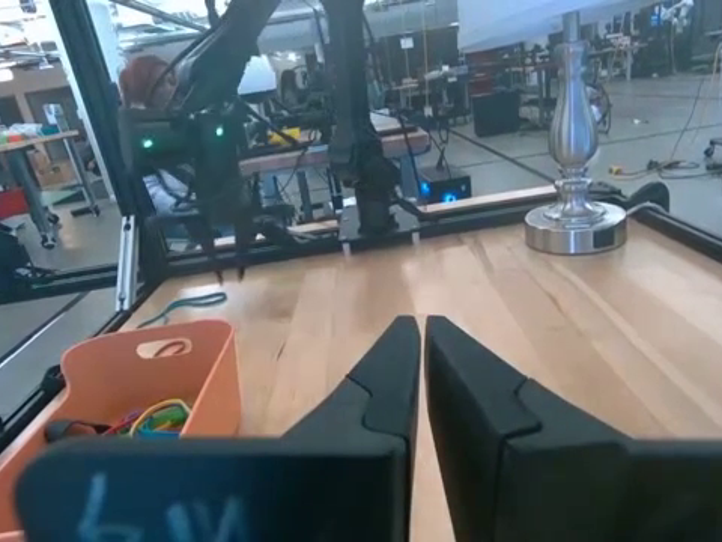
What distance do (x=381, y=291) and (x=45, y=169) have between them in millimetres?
4268

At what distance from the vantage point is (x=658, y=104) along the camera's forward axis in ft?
12.999

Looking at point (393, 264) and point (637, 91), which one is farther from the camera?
point (637, 91)

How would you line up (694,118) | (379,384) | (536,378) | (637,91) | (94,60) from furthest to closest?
(637,91)
(694,118)
(94,60)
(536,378)
(379,384)

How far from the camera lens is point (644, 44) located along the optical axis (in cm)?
398.2

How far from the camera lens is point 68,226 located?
392.8 cm

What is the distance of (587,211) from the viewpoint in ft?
2.093

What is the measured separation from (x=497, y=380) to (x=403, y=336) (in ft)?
0.081

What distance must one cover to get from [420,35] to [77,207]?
314.7 centimetres

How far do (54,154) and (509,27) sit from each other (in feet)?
14.315

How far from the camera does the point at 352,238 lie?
2.484 feet

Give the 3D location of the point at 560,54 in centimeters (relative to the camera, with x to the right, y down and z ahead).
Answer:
(23.6, -25.5, 56.6)

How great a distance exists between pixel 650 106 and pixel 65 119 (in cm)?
490.0

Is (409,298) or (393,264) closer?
(409,298)

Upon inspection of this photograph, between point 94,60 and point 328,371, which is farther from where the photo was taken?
point 94,60

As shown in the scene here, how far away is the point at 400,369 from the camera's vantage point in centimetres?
8.1

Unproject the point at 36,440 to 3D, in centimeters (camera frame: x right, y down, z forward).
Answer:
(-22.5, 11.8, 34.1)

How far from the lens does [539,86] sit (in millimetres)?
4020

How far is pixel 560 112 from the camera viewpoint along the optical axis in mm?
595

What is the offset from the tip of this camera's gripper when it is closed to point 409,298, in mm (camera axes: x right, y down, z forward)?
(46, 15, 472)

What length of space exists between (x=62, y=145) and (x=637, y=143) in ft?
14.997

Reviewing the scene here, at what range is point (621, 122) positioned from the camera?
3.990 m

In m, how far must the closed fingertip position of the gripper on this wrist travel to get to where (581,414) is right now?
0.047

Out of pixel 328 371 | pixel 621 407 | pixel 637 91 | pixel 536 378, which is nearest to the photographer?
pixel 621 407

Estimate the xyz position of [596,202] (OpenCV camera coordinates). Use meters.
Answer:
(0.329, -0.095, 0.669)

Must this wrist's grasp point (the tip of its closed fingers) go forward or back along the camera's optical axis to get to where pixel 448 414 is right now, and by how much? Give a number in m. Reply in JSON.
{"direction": "back", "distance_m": 0.022}

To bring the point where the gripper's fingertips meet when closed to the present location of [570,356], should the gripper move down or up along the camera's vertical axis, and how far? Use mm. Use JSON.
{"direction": "down", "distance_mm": 56}
